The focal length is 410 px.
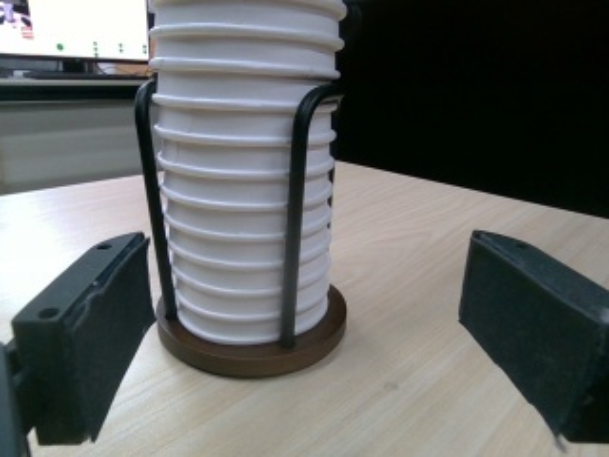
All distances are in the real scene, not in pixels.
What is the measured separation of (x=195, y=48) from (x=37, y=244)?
253 millimetres

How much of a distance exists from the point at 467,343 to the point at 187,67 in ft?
0.65

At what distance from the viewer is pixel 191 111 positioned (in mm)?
164

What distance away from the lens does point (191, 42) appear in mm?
156

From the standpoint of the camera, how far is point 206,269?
0.614 feet

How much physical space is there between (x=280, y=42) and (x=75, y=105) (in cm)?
138.1

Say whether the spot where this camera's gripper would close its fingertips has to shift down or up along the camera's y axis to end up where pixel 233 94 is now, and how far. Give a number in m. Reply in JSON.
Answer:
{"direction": "up", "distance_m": 0.060}

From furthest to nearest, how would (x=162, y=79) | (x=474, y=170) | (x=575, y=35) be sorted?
(x=474, y=170) → (x=575, y=35) → (x=162, y=79)

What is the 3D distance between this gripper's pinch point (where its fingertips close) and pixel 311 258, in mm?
85

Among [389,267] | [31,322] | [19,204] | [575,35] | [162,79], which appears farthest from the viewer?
[575,35]

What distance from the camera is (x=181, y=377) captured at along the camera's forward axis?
0.622 ft

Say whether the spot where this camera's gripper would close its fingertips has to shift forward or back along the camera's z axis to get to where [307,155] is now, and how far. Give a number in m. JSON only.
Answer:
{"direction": "forward", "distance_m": 0.054}

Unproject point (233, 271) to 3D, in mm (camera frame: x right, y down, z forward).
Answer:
(-32, 19, 184)

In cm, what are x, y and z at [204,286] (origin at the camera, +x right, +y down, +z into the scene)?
(-4.7, 2.7, 18.9)

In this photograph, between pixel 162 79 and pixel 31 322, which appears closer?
pixel 31 322

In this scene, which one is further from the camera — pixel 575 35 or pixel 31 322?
pixel 575 35

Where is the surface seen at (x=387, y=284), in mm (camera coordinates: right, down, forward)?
(57, 39, 293)

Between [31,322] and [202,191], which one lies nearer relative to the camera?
[31,322]

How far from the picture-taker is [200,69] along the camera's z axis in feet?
0.51

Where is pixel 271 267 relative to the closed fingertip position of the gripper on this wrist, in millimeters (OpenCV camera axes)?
(-14, 10, 71)

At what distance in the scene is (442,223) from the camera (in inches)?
16.63

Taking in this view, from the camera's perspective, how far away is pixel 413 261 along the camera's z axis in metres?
0.33

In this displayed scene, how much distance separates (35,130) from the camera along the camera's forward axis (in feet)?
4.00

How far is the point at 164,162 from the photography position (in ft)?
0.59

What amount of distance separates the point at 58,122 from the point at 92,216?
110.4 cm

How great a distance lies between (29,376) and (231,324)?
0.13m
